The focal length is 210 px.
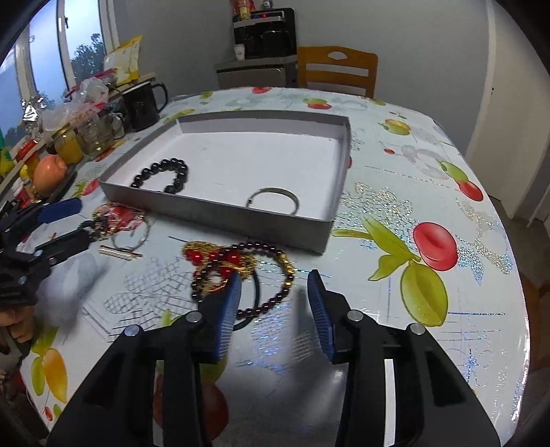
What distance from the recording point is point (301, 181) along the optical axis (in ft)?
0.682

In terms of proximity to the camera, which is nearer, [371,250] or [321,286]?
[321,286]

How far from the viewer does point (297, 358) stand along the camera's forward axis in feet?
0.349

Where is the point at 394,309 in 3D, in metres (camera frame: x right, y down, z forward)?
(0.082, 0.057, 0.118)

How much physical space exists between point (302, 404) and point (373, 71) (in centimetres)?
119.1

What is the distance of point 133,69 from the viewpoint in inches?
26.28

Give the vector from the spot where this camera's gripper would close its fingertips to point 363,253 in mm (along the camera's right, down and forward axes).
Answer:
(68, -15, 22)

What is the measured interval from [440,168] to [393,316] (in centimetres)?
24.1

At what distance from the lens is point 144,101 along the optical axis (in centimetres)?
37.5

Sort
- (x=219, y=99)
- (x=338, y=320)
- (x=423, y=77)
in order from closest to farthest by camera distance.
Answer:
1. (x=338, y=320)
2. (x=219, y=99)
3. (x=423, y=77)

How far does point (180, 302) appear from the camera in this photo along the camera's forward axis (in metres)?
0.135

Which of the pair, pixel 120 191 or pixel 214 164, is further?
pixel 214 164

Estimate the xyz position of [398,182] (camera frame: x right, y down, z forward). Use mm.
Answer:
(142, -49, 206)

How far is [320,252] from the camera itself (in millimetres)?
152

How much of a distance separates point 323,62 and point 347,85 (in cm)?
17.3

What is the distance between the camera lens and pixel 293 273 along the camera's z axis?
141 mm

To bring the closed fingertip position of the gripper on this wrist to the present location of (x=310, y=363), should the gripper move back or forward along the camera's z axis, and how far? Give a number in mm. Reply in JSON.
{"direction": "back", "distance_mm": 26}

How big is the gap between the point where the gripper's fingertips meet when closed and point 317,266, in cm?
3.7

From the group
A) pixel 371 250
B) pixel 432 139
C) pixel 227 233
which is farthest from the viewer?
pixel 432 139

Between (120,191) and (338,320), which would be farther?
(120,191)

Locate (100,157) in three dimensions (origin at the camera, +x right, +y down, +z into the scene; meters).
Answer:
(-0.404, -0.160, 0.357)

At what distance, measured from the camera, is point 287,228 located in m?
0.140

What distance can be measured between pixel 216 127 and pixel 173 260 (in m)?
0.241

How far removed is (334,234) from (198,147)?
9.31 inches

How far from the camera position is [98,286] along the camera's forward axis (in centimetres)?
14.4

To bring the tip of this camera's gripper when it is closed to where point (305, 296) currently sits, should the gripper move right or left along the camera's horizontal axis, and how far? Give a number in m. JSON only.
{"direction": "right", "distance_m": 0.020}

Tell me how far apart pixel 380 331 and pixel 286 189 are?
0.159 meters
